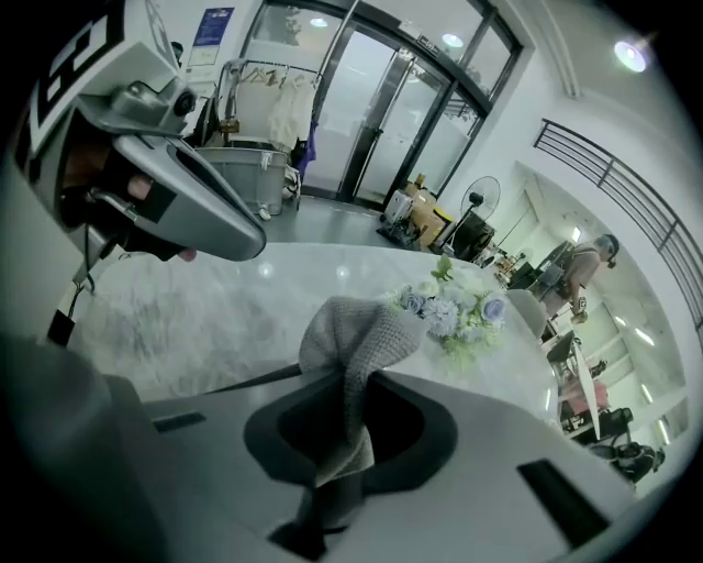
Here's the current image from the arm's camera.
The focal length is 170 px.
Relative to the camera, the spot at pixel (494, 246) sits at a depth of 122.5in.
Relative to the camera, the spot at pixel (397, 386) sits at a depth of 3.0in.
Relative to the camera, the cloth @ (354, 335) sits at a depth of 4.4in.
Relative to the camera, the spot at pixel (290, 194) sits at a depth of 63.8in.
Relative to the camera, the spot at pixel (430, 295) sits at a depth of 9.7in.
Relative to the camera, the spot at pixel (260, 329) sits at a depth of 6.9in.
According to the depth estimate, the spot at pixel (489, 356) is 11.0in from the camera.
